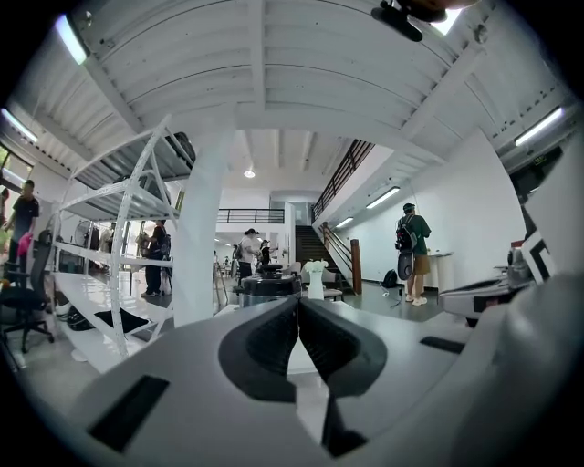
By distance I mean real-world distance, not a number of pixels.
Measured point to point, the spot at <370, 188> and the spot at <288, 111> are 2.7 meters apart.
In camera coordinates, the spot at <222, 117> has a depth of 1.2 meters.
The depth of the spot at <384, 253> is 3.5 meters.
